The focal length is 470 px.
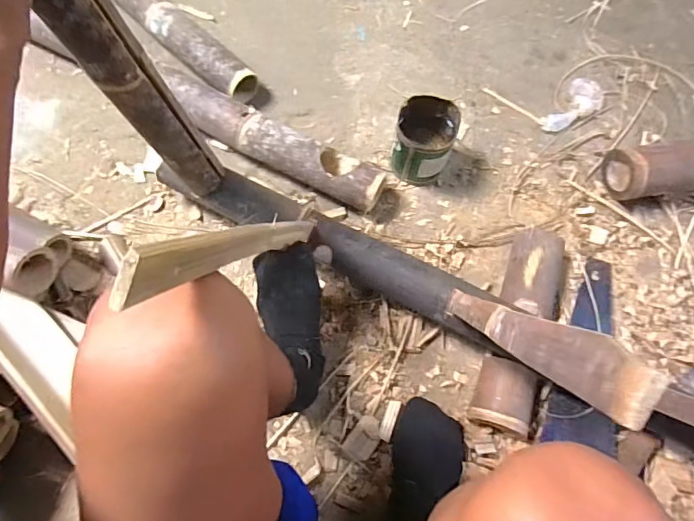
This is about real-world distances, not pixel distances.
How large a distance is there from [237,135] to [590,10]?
2.426 feet

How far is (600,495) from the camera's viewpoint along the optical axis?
0.727ft

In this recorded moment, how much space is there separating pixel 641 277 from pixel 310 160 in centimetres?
57.4

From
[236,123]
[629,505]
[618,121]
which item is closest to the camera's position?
[629,505]

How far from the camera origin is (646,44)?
2.951ft

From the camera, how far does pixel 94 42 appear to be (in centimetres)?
42.2

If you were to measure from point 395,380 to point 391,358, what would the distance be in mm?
34

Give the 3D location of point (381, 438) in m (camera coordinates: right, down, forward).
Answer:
(0.051, 0.260, 0.681)

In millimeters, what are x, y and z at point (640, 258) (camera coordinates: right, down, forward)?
(487, -3, 773)

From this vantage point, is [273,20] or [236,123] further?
[273,20]

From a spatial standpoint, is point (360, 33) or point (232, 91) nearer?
point (232, 91)

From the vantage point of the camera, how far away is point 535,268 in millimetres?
701

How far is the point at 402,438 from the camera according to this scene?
2.240ft

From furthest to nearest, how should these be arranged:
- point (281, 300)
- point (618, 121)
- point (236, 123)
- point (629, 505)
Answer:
point (618, 121)
point (236, 123)
point (281, 300)
point (629, 505)

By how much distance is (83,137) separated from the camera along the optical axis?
83.3 centimetres

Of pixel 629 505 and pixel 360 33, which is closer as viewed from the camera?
pixel 629 505

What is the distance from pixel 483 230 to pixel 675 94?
47.1 centimetres

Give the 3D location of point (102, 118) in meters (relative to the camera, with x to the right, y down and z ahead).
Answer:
(-0.440, -0.256, 0.839)

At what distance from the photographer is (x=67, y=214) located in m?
0.789

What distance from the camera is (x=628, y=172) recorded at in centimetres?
75.7

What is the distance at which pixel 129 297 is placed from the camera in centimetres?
18.8

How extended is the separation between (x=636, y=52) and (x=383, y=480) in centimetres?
89.9

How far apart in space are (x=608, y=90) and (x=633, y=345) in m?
0.468
